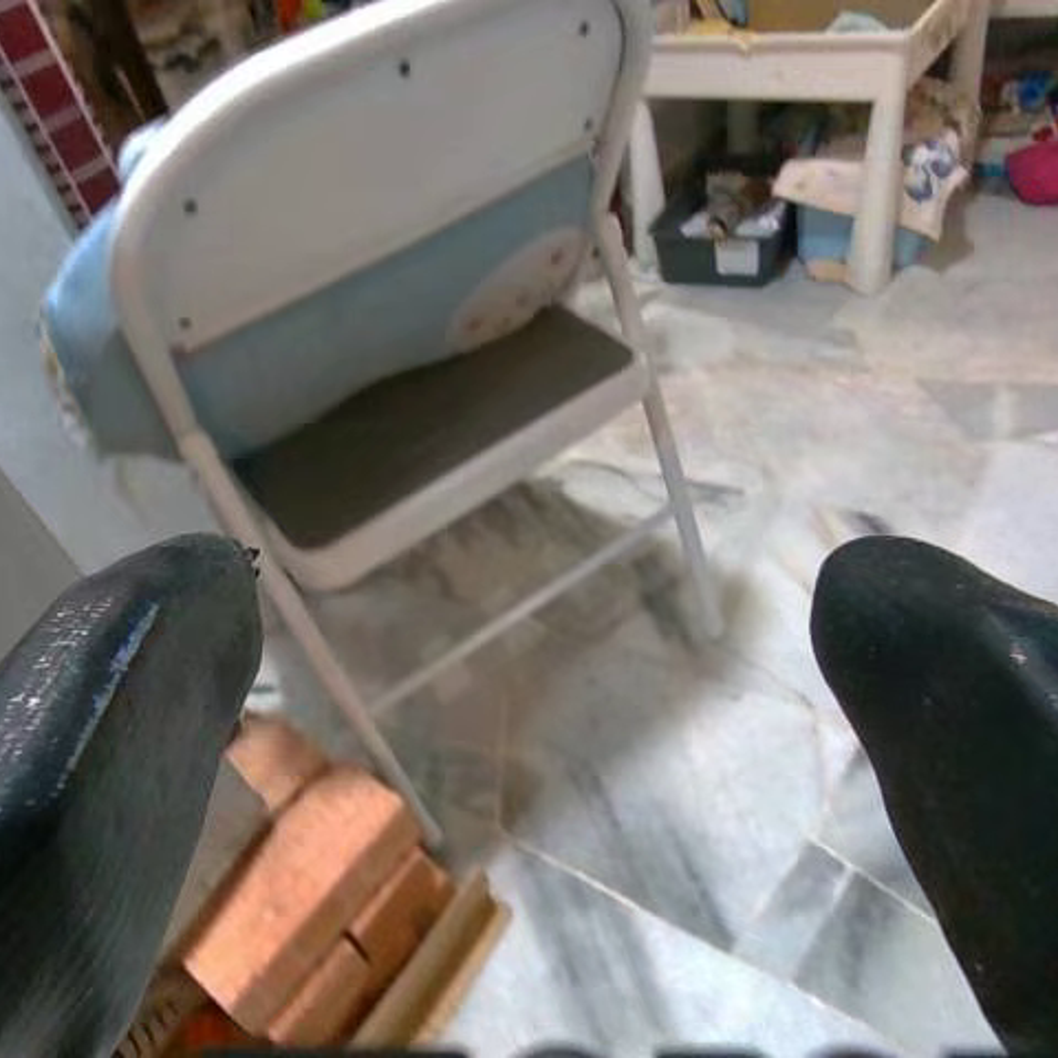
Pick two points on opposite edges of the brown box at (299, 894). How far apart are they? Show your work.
Actual size ≈ 9.6 cm
Opposite edges: (251, 856), (342, 929)
Apparent size = √((342 - 251)² + (929 - 856)²) = 117 px
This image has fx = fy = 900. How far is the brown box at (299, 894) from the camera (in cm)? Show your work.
Distance from the camera = focal length × actual size / apparent size = 900 × 9.6 / 117 = 73.8 cm
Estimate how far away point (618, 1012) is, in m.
0.785
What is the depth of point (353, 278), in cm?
66.8
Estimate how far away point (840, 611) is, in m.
0.097
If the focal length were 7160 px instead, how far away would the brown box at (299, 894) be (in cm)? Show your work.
Distance from the camera = focal length × actual size / apparent size = 7160 × 9.6 / 117 = 587.5 cm
